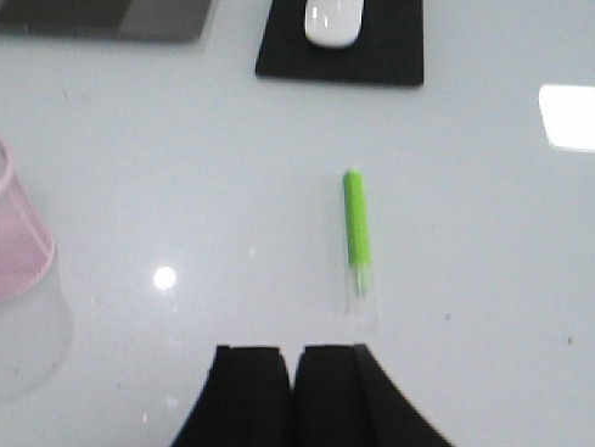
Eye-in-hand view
How far is the point at (556, 249) from me, looking through this camera? Report lengths in m.
0.430 meters.
how far the point at (192, 163) from the point at (107, 45)
Report lengths in m.
0.185 meters.
I want to know how far the point at (539, 426) is from the camera. Report lengths in m.
0.355 meters.
Which one is closer up, the point at (313, 80) or the point at (314, 407)?
The point at (314, 407).
Relative to the point at (233, 385), how far back does the point at (107, 45) sit? Report lengths in m.
0.488 meters.
